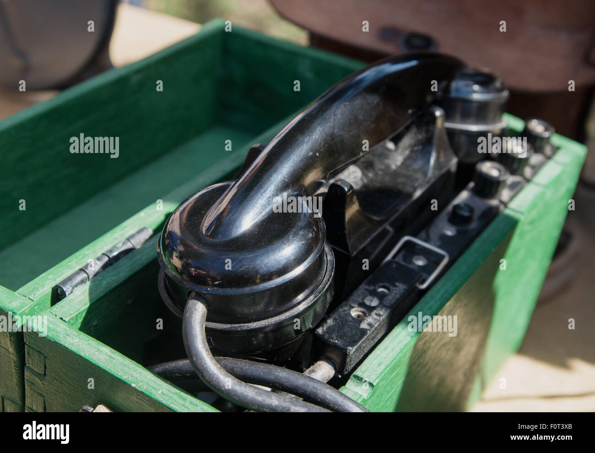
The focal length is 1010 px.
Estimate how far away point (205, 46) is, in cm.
73.4
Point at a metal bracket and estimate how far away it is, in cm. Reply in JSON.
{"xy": [426, 246], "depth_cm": 53.6}
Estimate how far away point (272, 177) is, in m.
0.464
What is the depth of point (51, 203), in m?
0.651
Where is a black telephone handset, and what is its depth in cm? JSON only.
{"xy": [300, 239], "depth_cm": 44.7}
